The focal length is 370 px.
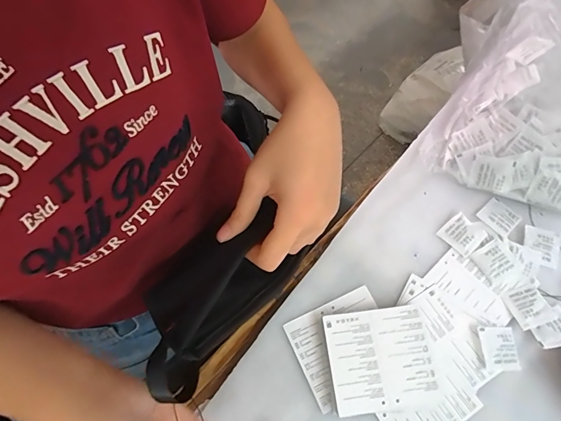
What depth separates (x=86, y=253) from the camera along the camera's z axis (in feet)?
0.86

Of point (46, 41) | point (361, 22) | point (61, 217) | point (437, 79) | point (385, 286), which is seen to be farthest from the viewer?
point (361, 22)

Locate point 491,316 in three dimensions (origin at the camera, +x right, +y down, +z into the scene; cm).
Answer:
(22.3, 11.2, 38.9)

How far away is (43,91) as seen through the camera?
0.21 m

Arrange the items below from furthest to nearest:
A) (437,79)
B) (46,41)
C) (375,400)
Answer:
(437,79) → (375,400) → (46,41)

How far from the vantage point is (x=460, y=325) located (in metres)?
0.39

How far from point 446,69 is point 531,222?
0.92 m

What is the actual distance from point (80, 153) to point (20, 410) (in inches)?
7.82

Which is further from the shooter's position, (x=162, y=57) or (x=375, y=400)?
(x=375, y=400)

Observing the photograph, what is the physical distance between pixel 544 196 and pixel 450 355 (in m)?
0.21

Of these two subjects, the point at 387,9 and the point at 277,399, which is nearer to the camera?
the point at 277,399

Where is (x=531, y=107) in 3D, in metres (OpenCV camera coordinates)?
(0.281, -0.116, 0.414)

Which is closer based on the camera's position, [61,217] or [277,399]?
[61,217]

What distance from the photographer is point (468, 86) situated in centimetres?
50.3

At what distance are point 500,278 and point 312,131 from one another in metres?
0.29

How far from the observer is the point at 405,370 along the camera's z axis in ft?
1.16

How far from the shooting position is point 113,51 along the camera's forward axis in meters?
0.22

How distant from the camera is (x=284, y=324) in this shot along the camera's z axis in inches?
15.02

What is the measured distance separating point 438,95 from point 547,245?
877 millimetres

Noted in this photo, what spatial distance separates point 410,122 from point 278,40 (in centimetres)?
103.3

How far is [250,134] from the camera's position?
0.50 metres

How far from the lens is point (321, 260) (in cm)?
41.9

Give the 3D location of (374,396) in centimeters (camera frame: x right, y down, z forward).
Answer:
(8.8, 17.4, 34.4)
